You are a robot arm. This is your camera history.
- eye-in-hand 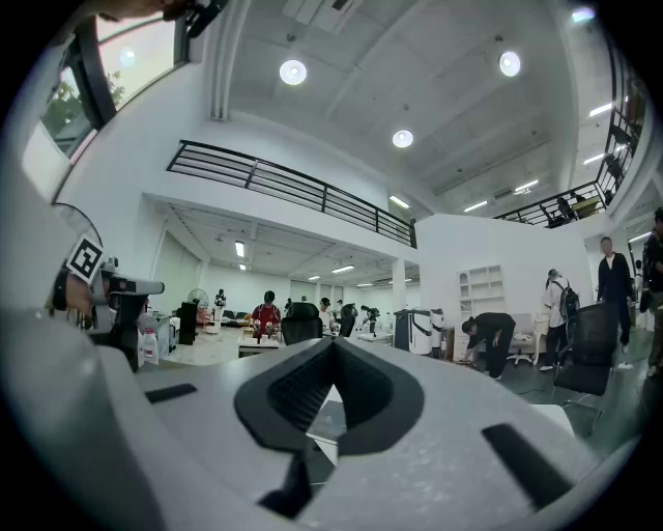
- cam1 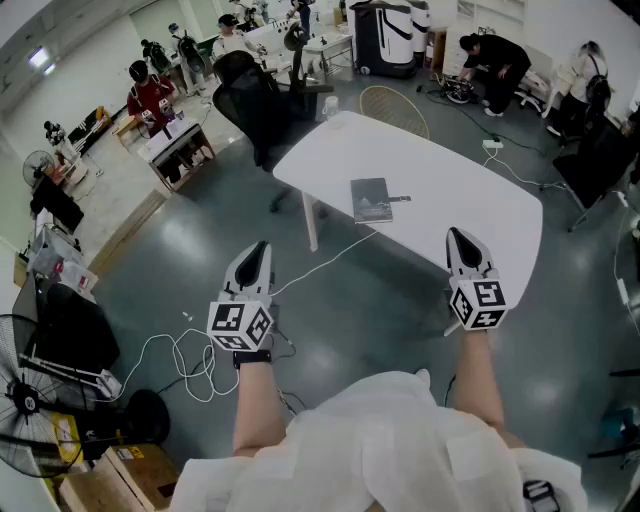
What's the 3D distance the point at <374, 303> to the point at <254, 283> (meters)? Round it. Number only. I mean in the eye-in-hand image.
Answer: 5.7
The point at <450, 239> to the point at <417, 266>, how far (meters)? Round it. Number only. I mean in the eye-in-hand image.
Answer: 1.3
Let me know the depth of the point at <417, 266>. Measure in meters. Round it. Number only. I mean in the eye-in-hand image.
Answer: 4.3
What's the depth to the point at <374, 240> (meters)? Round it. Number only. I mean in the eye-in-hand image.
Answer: 3.4
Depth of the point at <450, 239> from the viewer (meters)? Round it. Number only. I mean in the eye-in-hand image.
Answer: 3.3
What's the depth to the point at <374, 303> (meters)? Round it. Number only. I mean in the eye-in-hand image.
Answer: 7.4
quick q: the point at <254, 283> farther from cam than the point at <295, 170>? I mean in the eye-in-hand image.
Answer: yes
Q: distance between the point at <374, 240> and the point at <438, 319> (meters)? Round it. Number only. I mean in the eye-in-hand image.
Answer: 2.3
